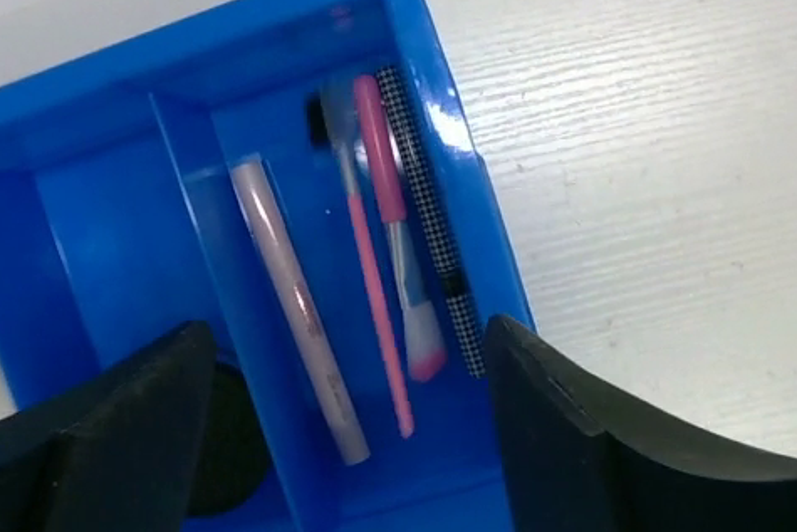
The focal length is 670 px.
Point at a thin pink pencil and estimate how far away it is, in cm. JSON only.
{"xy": [371, 291], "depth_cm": 26.7}
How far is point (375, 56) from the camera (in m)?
0.260
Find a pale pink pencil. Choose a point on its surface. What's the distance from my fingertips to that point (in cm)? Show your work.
Where the fingertips would meet: at (347, 330), depth ≈ 14.9 cm
Pale pink pencil: at (292, 291), depth ≈ 26.6 cm
Forward = object depth − fingertip depth = 26.6 − 14.9 = 11.7 cm
Right of the fingertips ≈ -2.6 cm
Down from the fingertips ≈ -0.1 cm
Distance = √(forward² + right² + down²) = √(11.7² + (-2.6)² + (-0.1)²) = 12.0 cm
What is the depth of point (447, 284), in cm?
26.4
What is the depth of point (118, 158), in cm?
27.7
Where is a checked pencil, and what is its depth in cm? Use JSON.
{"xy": [421, 207], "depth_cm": 26.4}
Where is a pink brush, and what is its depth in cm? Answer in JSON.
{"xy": [393, 240], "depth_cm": 26.5}
